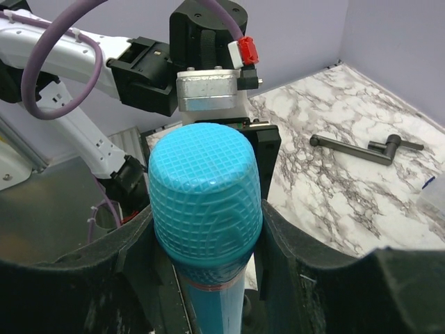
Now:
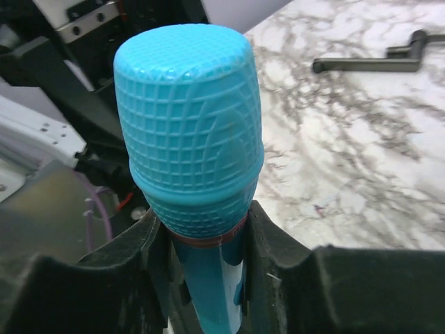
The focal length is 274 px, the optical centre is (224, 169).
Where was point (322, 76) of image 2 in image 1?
[317, 150]
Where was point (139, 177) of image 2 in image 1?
moved
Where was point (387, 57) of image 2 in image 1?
[368, 148]
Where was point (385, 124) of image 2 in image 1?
[358, 202]
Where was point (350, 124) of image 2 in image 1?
[332, 196]
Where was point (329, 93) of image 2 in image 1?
[320, 165]
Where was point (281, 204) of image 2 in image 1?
hidden
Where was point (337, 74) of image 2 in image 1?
[328, 151]
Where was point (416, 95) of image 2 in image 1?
[384, 184]
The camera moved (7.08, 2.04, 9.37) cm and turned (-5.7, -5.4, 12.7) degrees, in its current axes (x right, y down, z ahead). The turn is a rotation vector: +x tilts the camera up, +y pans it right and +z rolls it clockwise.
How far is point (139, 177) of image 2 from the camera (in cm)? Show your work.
In image 1: it moved, so can't triangulate
Estimated depth ≈ 8.7 cm
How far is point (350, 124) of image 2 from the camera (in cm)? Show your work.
In image 1: (332, 196)
Lens distortion: small
With the camera's turn undone = (332, 196) rotated by (5.7, 5.4, -12.7) degrees = (363, 141)
Shift in y = 141 - 124 = 17 px
Pixels from centre = 141 - 169 = -28 px
Depth = (focal length * move down - pixels from centre * move ahead) / shift = (274 * 2.04 - (-28) * 9.37) / 17 = (558.96 - (-262.36)) / 17 = 821.32 / 17 = 48.3 cm
